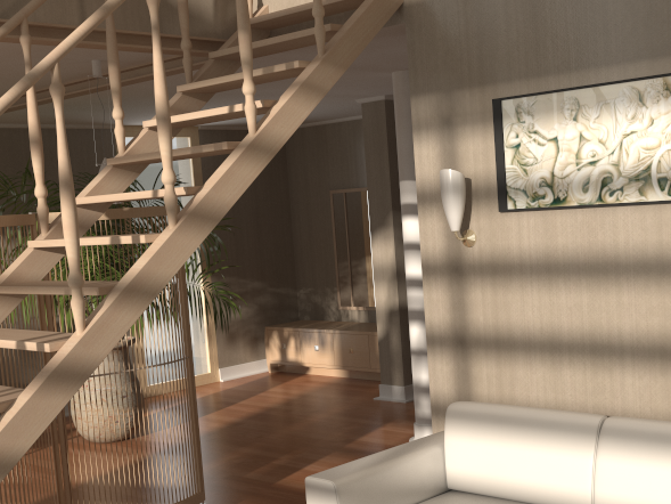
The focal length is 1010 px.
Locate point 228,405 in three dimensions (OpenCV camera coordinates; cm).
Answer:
(-89, 127, 840)

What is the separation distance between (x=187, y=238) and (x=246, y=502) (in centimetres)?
223

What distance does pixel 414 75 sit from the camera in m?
4.70

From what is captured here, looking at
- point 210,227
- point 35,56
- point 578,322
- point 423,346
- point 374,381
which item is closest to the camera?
point 210,227

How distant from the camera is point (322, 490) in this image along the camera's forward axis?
3.73m

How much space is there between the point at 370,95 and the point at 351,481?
4514 mm

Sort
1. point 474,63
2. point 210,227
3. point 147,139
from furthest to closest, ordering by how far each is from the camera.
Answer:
point 147,139 > point 474,63 > point 210,227

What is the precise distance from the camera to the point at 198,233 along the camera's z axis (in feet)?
12.6

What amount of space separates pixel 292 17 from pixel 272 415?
12.1 feet

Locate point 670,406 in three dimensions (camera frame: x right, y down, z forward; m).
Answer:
(1.32, 0.61, 3.90)

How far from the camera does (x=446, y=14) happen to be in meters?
4.54

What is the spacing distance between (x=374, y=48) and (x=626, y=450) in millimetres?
2736

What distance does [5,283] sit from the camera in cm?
430

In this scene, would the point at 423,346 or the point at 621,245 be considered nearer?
the point at 621,245

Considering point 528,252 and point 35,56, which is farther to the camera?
point 35,56

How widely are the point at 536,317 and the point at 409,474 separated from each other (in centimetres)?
91

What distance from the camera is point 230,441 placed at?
7.04 metres

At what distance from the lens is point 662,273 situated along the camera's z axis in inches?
153

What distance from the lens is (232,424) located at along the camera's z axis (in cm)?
761

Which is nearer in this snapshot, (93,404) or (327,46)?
(327,46)

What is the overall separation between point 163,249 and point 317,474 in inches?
40.1

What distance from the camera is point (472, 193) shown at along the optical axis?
4.51m

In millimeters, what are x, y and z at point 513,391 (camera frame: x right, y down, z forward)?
(791, 621, 4439)
